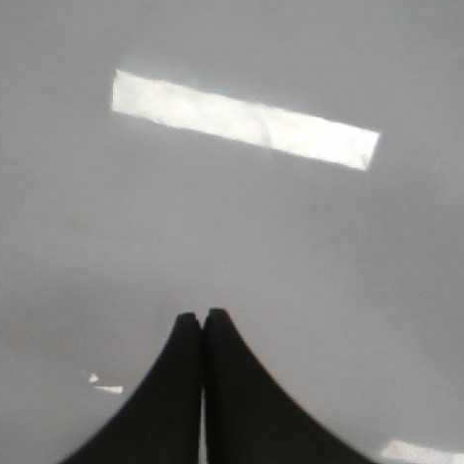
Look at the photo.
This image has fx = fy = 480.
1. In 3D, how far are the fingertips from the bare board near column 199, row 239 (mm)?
It's 76 millimeters.
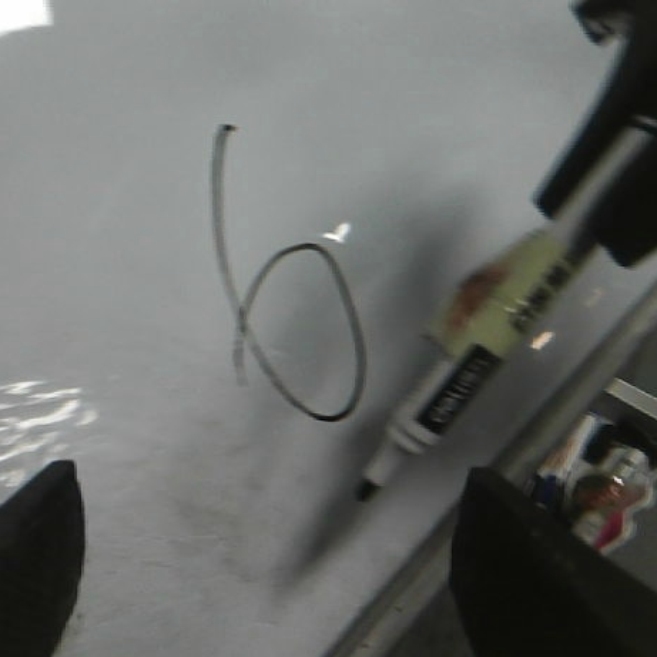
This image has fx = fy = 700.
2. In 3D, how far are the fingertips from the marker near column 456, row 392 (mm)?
It's 101 millimeters.
